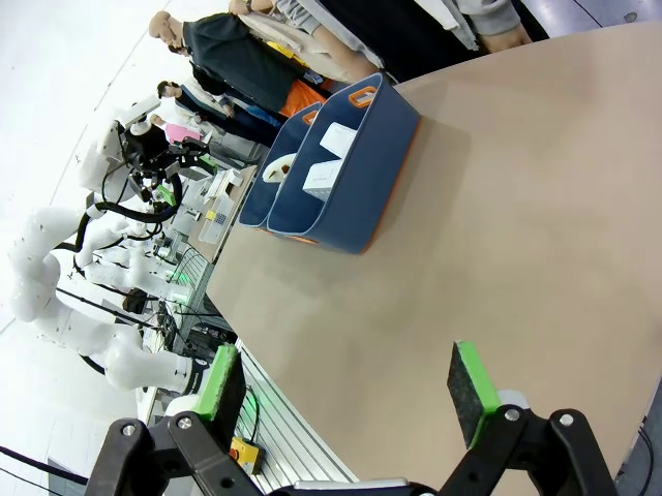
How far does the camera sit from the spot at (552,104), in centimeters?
35.3 centimeters
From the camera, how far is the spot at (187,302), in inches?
79.2 inches
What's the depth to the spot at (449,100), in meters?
0.516 meters
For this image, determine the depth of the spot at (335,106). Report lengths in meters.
0.667 meters
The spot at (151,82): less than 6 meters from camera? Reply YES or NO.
YES
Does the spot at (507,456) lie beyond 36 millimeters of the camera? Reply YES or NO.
YES
